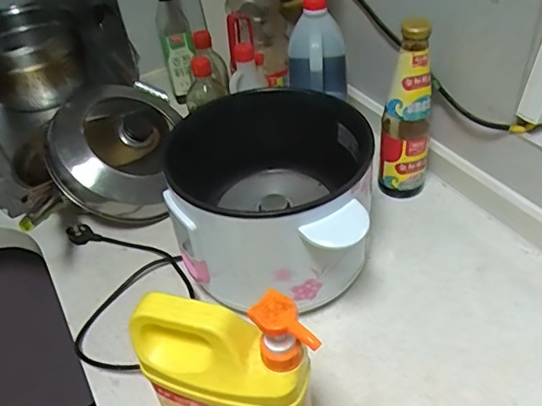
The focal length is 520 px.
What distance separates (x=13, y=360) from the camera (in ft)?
3.722

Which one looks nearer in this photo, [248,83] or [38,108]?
[248,83]

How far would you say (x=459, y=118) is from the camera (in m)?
0.748

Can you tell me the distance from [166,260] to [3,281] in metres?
0.437

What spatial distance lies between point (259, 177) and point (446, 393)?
14.05 inches

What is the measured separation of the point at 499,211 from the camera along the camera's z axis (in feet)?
2.487

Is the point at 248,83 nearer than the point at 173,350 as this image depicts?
No

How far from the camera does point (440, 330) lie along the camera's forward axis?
0.622 m

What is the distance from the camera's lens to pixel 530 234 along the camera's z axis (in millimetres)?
721

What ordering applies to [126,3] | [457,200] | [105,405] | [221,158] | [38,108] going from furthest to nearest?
1. [38,108]
2. [126,3]
3. [457,200]
4. [221,158]
5. [105,405]

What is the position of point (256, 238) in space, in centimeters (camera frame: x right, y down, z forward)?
(-1.8, 4.3, 63.1)

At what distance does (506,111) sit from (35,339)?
1.017 metres

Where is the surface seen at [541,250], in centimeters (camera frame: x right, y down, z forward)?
(36.9, 6.5, 70.6)

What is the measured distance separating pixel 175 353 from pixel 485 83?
533 millimetres

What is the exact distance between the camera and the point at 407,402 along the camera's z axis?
55.6 centimetres

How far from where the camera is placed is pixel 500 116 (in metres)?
0.686

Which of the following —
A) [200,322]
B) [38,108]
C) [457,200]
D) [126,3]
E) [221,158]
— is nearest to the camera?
[200,322]

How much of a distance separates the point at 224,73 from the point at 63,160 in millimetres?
343

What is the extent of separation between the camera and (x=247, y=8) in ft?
2.873

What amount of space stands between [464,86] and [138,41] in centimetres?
66.6

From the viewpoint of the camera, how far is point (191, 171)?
670 millimetres

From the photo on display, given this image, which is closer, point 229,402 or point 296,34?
point 229,402

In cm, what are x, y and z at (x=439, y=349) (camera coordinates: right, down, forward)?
(19.5, 17.1, 60.2)
